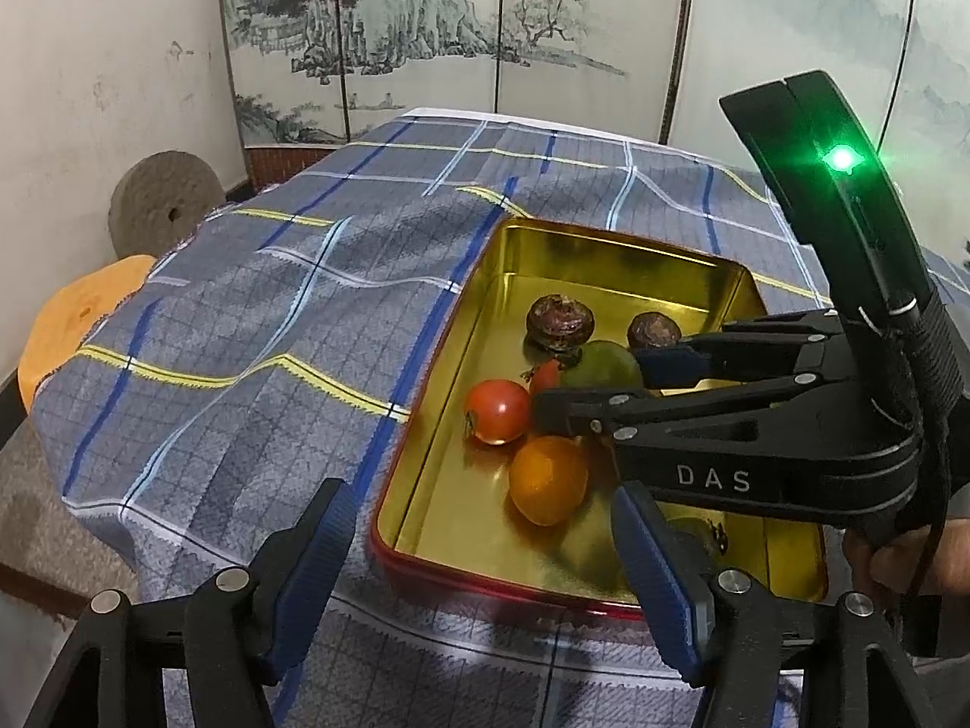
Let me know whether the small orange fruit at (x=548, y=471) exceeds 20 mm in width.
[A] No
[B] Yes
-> [B] Yes
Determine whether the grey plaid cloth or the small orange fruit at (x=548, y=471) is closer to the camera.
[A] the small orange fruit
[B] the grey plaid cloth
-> [A] the small orange fruit
